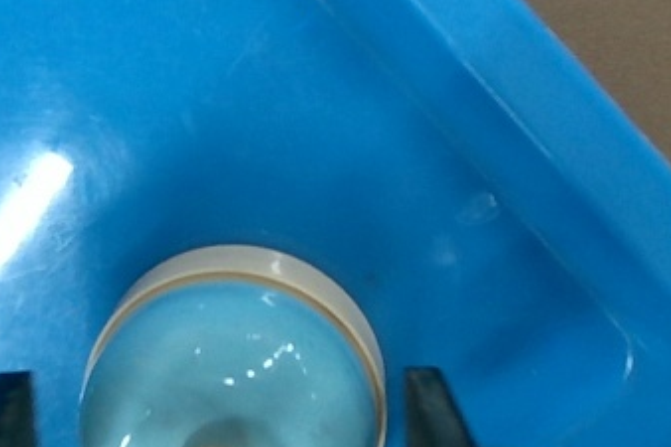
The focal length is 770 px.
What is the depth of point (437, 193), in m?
0.16
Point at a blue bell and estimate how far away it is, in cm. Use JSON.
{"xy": [229, 432], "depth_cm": 13.8}
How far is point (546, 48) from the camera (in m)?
0.13
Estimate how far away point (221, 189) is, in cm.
16.7
